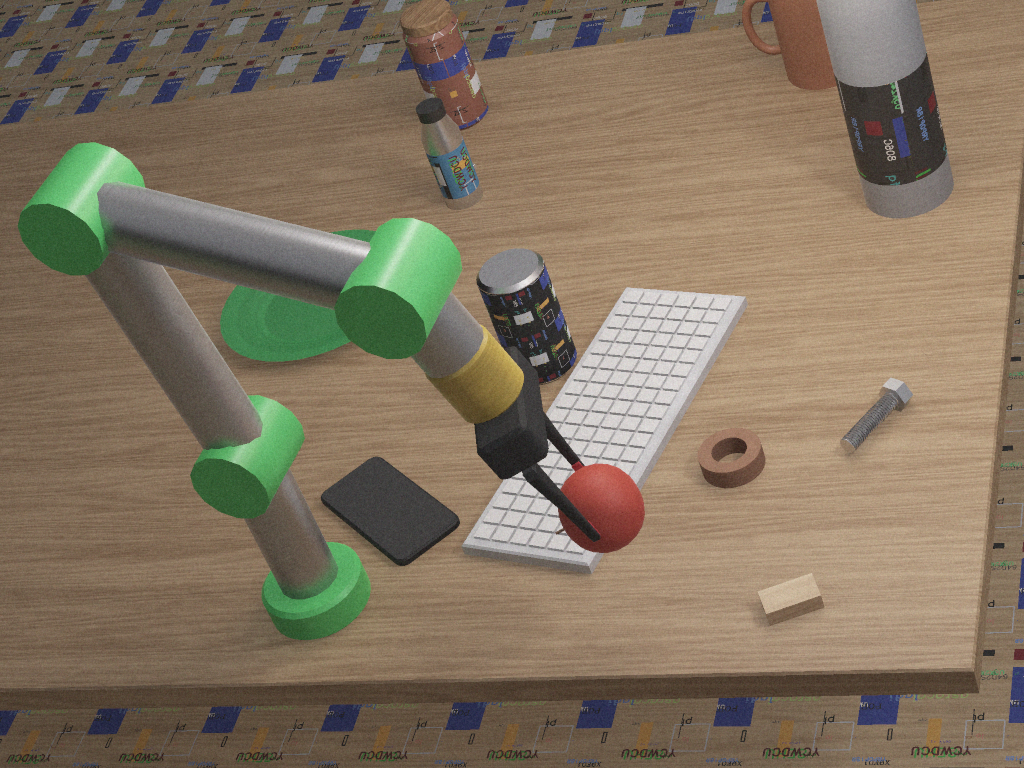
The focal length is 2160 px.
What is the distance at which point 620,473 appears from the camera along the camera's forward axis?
1.704m

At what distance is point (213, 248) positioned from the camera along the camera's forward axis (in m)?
1.599

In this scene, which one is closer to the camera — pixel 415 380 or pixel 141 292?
pixel 141 292

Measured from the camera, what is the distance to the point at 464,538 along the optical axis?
1934mm

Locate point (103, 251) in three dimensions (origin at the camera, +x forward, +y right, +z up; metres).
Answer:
(1.638, -0.310, 0.101)

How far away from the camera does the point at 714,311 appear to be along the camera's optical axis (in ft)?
6.714

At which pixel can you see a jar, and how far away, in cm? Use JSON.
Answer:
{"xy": [444, 61], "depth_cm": 240.0}

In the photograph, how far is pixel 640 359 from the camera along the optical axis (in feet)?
6.659

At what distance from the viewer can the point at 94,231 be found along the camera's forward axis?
162.5cm

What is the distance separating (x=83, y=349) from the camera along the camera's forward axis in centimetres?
235.3

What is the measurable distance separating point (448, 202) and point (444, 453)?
404mm

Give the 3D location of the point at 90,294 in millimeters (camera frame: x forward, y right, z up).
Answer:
(2434, -476, 101)

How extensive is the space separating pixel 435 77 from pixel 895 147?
0.593m

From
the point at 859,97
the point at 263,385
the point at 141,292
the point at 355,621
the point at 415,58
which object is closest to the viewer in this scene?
the point at 141,292

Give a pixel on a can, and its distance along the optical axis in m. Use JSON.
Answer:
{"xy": [527, 311], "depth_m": 2.008}

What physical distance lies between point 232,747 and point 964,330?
1220mm

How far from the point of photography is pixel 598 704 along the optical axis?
8.584 feet

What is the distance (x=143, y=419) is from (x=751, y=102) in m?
0.731

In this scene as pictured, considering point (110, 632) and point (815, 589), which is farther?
point (110, 632)
